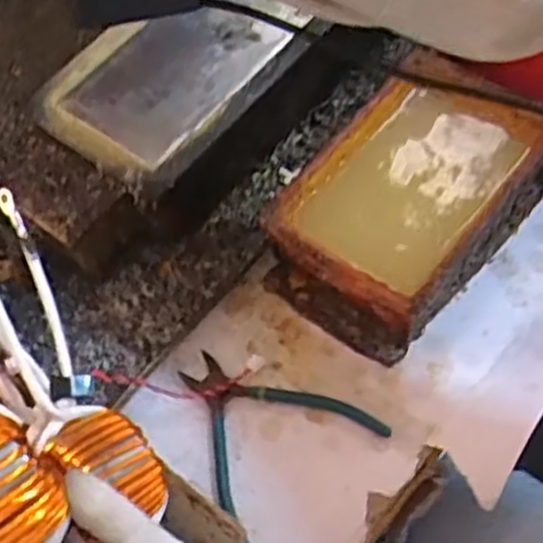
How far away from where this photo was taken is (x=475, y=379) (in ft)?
1.770

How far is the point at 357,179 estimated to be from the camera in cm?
59.2

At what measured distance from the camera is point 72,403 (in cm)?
48.3

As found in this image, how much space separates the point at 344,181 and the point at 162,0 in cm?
22.7

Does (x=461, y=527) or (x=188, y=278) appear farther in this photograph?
(x=188, y=278)

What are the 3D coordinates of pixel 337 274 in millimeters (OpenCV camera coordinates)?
(46, 3, 526)

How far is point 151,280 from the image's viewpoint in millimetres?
609

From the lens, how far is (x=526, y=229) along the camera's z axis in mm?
605

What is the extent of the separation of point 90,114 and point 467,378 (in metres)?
0.342

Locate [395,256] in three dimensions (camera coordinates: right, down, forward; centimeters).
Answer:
(9.9, -1.1, 60.5)

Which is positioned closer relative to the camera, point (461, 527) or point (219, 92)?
point (461, 527)

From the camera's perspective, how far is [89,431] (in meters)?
0.472

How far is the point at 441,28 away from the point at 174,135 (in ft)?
0.941

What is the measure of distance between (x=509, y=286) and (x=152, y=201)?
0.276 meters

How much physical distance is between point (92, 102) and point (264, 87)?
0.131 metres

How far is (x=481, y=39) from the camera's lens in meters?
0.330

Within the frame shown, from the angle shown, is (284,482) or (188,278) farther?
(188,278)

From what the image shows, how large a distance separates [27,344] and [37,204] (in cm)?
10.9

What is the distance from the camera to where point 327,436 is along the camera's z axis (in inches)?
21.02

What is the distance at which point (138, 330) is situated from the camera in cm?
58.6

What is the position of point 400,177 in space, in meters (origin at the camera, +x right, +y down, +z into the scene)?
(0.100, -0.071, 0.591)
